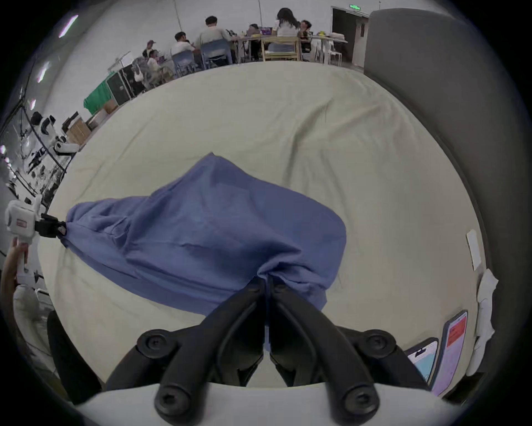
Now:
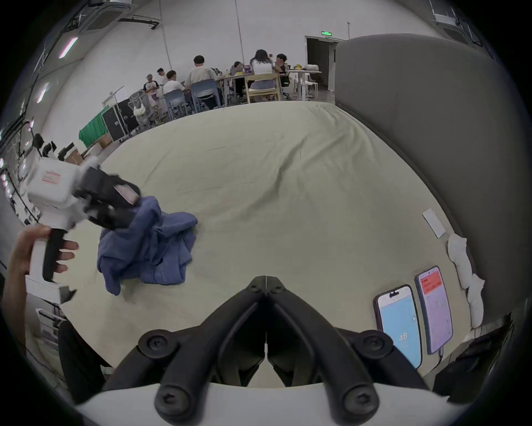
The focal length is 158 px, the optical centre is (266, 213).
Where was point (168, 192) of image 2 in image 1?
[144, 163]
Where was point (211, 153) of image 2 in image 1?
[205, 111]
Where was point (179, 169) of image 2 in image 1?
[164, 132]
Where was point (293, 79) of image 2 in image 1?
[315, 47]
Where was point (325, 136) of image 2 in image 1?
[356, 102]
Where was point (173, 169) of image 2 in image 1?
[157, 133]
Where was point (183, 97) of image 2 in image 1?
[193, 58]
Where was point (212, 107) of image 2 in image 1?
[222, 65]
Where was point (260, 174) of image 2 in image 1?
[266, 139]
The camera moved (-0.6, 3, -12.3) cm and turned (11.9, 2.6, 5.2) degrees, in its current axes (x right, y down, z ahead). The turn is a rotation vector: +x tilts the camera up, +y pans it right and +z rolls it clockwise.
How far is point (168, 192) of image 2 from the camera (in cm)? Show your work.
In image 1: (144, 163)
Lens distortion: too large to triangulate
Depth by eye: about 39.1 cm
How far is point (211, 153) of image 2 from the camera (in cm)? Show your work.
In image 1: (205, 111)
Lens distortion: too large to triangulate
Depth by eye: about 50.6 cm
